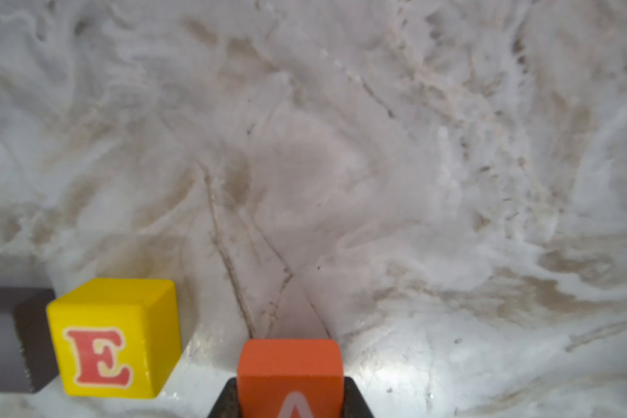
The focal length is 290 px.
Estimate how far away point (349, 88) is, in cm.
8.1
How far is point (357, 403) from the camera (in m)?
0.08
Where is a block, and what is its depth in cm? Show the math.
Location: (290, 399)
Edge pixels: (239, 400), (342, 400)
Span in the image = 342 − 239 = 103 px
Actual span ≈ 2.9 cm
Depth = focal length × actual span ÷ span in the image = 290 × 2.9 ÷ 103 = 8.2 cm
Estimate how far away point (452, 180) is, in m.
0.09
